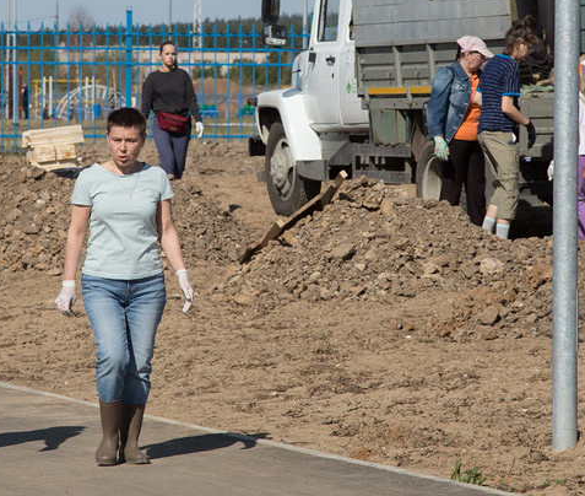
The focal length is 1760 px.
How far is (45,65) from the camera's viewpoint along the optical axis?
2893cm

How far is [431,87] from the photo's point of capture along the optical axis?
16.4 m

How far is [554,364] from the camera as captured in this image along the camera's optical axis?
831 centimetres

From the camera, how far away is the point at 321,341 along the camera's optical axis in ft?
40.0

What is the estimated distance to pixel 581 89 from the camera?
14165 mm

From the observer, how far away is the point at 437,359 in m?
11.2

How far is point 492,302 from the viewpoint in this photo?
480 inches

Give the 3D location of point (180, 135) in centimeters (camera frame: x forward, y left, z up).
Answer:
(2025, 129, 130)

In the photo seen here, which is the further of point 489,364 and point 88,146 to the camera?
point 88,146

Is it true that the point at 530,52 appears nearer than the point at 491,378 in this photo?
No

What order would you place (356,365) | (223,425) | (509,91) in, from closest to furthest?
(223,425) → (356,365) → (509,91)

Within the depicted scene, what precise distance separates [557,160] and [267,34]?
35.6ft

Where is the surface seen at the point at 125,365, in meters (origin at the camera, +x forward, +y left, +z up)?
(7.95, 0.75, -0.53)

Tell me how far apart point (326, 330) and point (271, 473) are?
478cm

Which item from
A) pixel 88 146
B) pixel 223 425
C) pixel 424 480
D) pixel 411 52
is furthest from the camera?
pixel 88 146

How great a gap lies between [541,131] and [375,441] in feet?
21.7

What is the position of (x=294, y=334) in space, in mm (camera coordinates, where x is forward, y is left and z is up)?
(12539, -17, -614)

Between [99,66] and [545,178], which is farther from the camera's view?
[99,66]

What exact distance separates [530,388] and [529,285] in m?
2.55

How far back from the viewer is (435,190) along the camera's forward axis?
16783 mm

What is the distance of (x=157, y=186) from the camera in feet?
26.0

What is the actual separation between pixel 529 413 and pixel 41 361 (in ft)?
12.9

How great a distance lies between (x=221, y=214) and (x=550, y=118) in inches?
190
